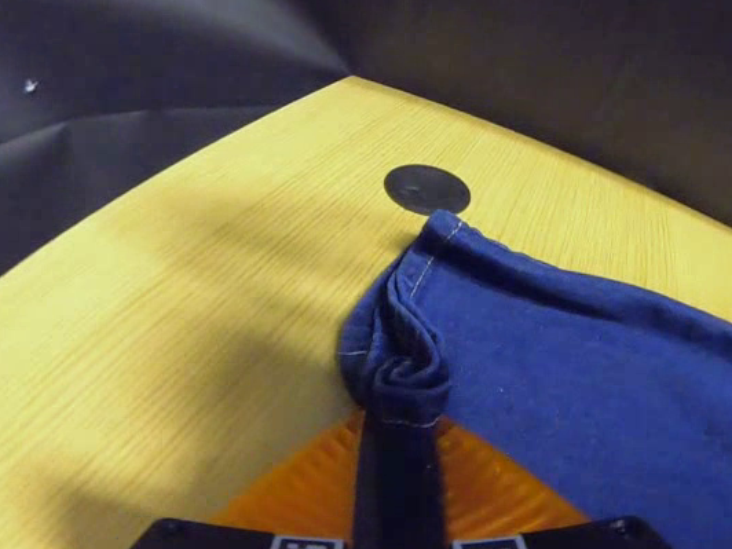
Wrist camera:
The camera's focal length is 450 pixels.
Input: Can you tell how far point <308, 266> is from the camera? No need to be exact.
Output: 21 cm.
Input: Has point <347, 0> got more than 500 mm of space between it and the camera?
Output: No.
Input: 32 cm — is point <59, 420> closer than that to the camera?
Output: Yes.
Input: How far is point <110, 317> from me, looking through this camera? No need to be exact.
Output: 17 cm.
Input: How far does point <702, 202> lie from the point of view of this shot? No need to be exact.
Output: 28 cm.
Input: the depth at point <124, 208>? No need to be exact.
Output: 22 cm.
